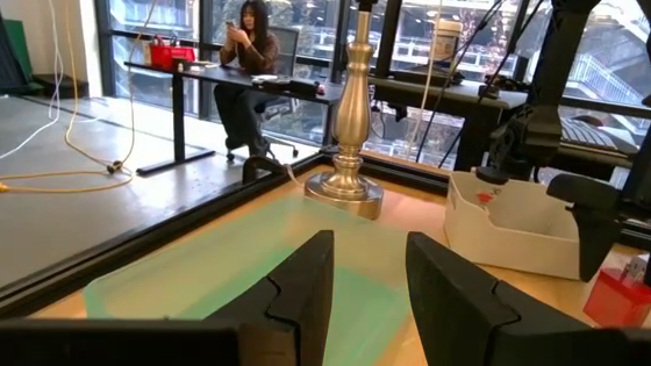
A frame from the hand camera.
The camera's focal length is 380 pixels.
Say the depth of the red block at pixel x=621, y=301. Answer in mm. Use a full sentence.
The depth of the red block at pixel x=621, y=301 is 377 millimeters.
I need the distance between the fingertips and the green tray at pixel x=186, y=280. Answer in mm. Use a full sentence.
The gap from the gripper tips to the green tray at pixel x=186, y=280 is around 310 millimeters.
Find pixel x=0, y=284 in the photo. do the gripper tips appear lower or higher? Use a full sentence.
In the photo, the gripper tips appear higher than pixel x=0, y=284.
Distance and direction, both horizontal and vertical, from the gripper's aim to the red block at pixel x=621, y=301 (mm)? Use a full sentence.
The gripper is lined up with the red block at pixel x=621, y=301 once it moves 280 millimeters to the right and 188 millimeters down.
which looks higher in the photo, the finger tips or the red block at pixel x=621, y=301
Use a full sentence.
In the photo, the finger tips appear higher than the red block at pixel x=621, y=301.
